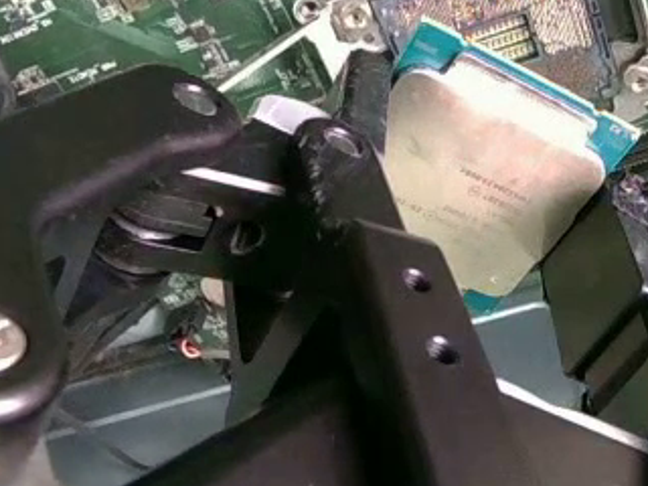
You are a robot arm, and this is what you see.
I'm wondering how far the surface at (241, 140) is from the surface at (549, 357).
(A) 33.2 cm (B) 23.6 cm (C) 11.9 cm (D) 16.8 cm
(D)
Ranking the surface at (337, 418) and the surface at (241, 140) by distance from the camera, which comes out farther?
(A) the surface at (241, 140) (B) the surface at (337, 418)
(A)
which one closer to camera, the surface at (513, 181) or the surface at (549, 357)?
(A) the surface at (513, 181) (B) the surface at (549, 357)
(A)
